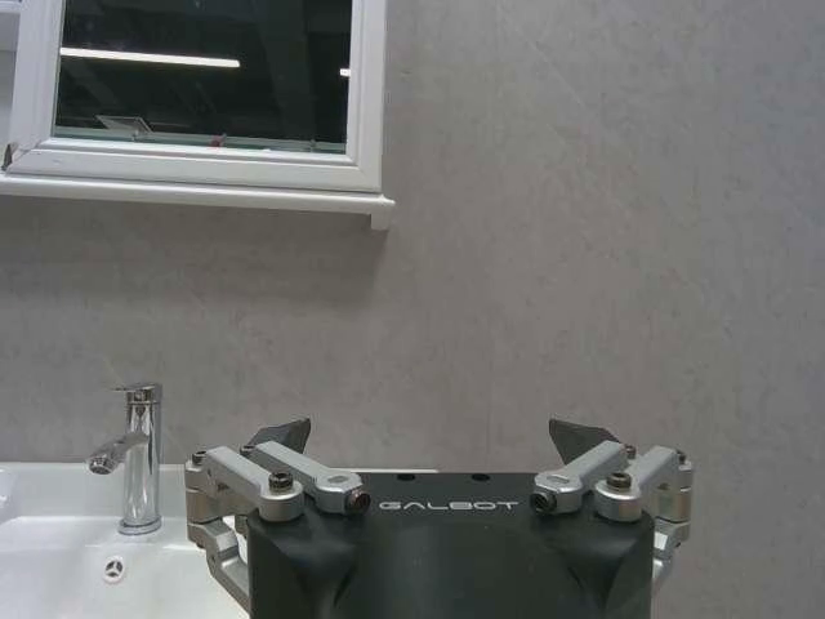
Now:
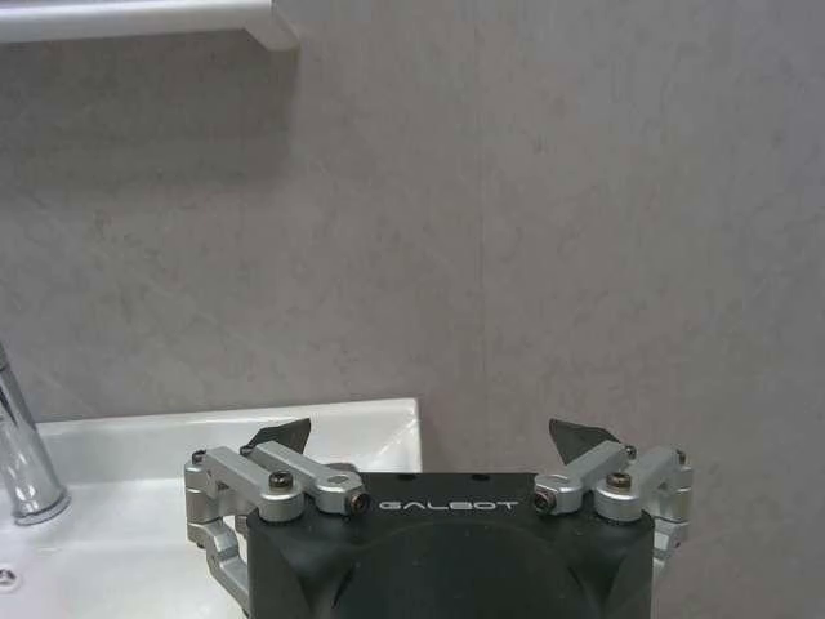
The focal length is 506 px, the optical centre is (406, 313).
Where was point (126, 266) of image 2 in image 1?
[247, 349]
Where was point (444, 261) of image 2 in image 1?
[465, 369]
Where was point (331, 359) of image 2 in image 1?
[378, 434]
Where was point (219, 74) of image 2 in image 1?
[338, 238]
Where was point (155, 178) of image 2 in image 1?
[282, 294]
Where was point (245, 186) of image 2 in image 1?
[340, 305]
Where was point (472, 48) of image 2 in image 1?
[491, 241]
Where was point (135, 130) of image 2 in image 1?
[278, 264]
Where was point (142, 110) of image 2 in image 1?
[285, 253]
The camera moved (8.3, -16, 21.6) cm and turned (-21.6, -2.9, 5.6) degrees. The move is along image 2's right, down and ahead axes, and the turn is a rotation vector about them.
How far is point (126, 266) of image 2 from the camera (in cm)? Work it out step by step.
In image 1: (247, 349)
Lens distortion: small
With the camera's turn undone = (247, 349) rotated by (21.6, 2.9, -5.6) degrees = (264, 169)
Parallax in x = 264 - 126 = 138 px
Pixels from centre = 264 - 406 = -142 px
Depth = (focal length · move right - pixels from centre · move ahead) / parallax = (506 · 8.3 - (-142) · 21.6) / 138 = (4199.8 - (-3067.2)) / 138 = 7267 / 138 = 52.7 cm
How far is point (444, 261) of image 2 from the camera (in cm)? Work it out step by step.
In image 1: (465, 369)
Lens distortion: small
With the camera's turn undone = (465, 369) rotated by (21.6, 2.9, -5.6) degrees = (490, 167)
Parallax in y = 167 - 261 = -94 px
Pixels from centre = 167 - 313 = -146 px
Depth = (focal length · move down - pixels from centre · move ahead) / parallax = (506 · (-16) - (-146) · 21.6) / (-94) = (-8096 - (-3153.6)) / (-94) = -4942.4 / (-94) = 52.6 cm
